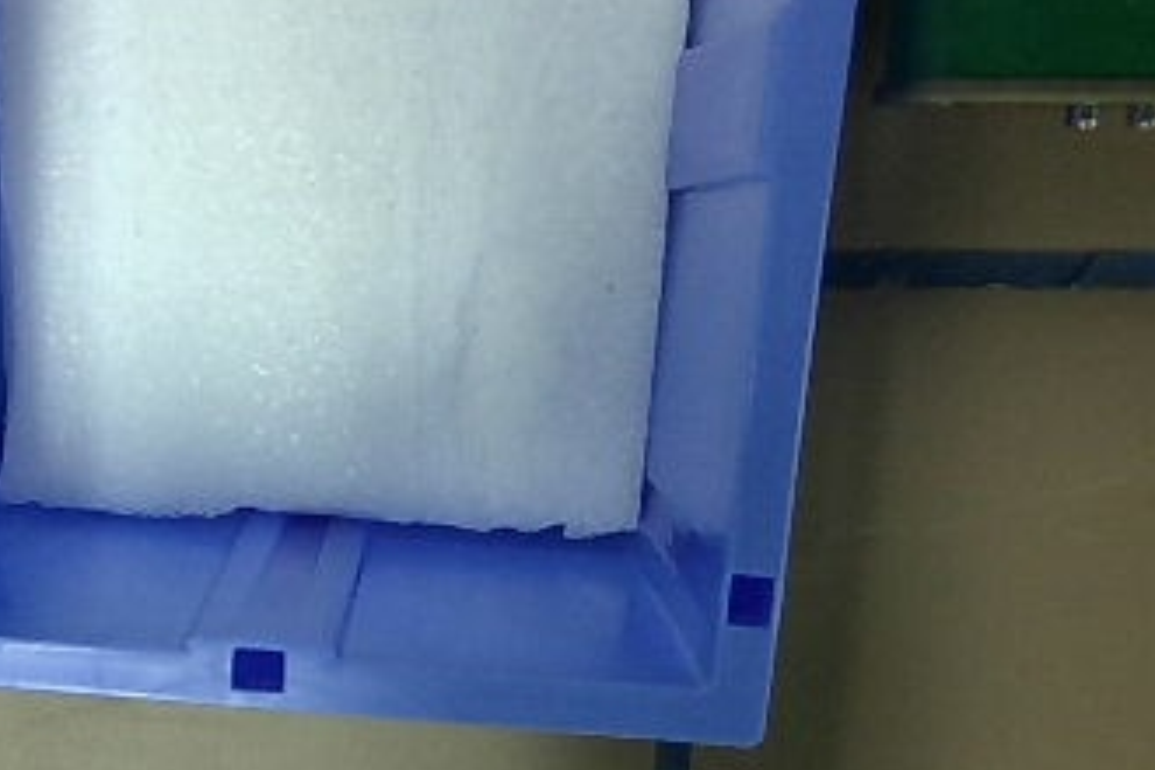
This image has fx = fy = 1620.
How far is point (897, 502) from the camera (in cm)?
44.7
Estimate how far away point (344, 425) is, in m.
0.407
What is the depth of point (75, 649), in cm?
31.9
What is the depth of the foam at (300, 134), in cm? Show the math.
Actual size ≈ 15.9 cm
Edges: (1, 134), (663, 134)
Apparent size = 663 − 1 = 662 px
Distance = focal length × actual size ÷ apparent size = 1620 × 15.9 ÷ 662 = 38.9 cm
